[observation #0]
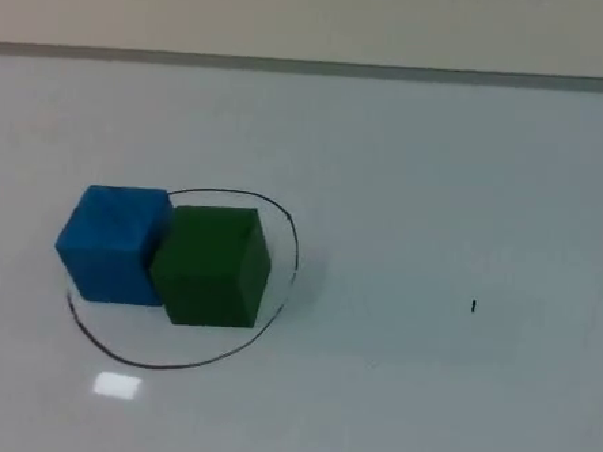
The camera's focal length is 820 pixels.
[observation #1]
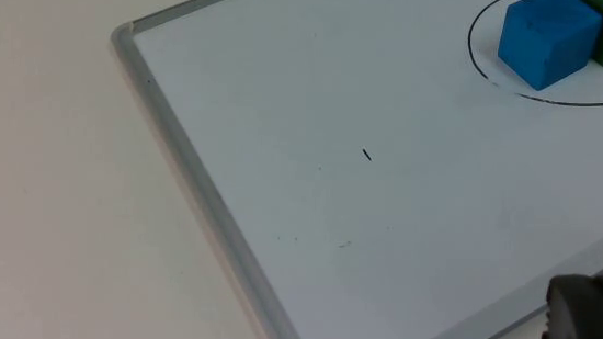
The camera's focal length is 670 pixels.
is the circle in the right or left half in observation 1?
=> right
